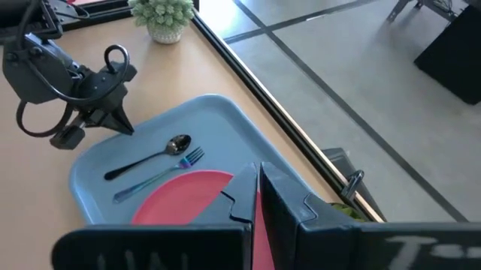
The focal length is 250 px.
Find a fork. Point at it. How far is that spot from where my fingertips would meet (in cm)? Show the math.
Where the fingertips would meet: pixel (262, 177), depth ≈ 10.9 cm
Fork: pixel (191, 158), depth ≈ 50.0 cm
Forward = object depth - fingertip depth = 50.0 - 10.9 = 39.1 cm
Right of the fingertips ≈ -10.8 cm
Down from the fingertips ≈ 2.8 cm
Straight-line distance = sqrt(forward^2 + right^2 + down^2) = sqrt(39.1^2 + (-10.8)^2 + 2.8^2) = 40.7 cm
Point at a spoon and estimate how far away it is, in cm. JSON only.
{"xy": [179, 142], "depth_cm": 51.2}
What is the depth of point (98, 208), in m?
0.425
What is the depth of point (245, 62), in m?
2.098
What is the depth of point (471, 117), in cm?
217.5
